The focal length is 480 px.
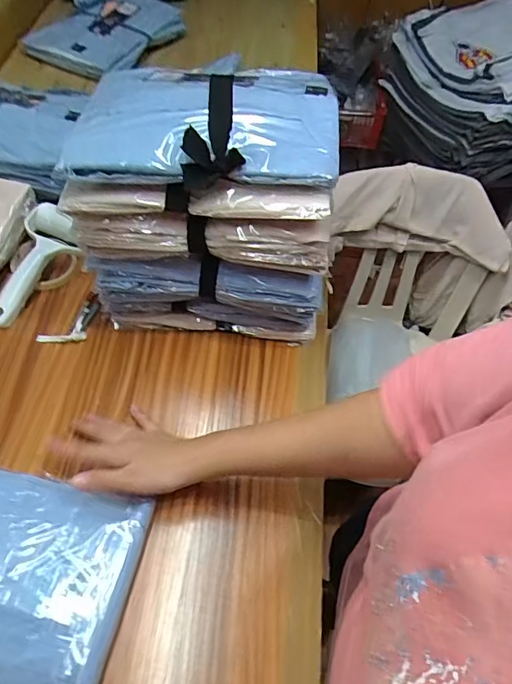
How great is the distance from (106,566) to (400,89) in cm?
170.9

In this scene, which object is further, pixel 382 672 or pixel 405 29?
pixel 405 29

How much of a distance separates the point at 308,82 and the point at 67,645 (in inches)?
22.66

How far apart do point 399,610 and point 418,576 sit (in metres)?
0.020

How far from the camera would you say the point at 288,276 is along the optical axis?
0.522 metres

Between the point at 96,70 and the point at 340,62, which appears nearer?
the point at 96,70

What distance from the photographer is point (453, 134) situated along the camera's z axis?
1.500 metres

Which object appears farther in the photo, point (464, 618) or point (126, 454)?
point (126, 454)

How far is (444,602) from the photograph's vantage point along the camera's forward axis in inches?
8.67

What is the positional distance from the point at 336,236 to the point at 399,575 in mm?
863

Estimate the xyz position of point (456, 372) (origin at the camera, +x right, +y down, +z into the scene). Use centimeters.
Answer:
(14.0, 2.2, 33.6)

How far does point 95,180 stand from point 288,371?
317 millimetres

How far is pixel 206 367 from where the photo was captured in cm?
60.8

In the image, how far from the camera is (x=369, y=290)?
117.6cm

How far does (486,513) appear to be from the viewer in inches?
8.42

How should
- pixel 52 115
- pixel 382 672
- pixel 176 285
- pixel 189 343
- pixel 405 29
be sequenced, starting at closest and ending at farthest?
pixel 382 672 < pixel 176 285 < pixel 189 343 < pixel 52 115 < pixel 405 29

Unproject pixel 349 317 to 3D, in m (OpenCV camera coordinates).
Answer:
(0.236, -0.061, 1.210)

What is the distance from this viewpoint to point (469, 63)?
152.1 cm

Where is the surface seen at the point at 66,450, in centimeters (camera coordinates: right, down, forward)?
(-18.4, 10.6, 46.9)

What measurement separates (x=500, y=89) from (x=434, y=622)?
61.52 inches

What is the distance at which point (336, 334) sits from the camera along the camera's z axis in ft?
3.925

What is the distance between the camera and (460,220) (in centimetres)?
104.3

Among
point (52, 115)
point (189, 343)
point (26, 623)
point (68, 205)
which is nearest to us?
point (26, 623)
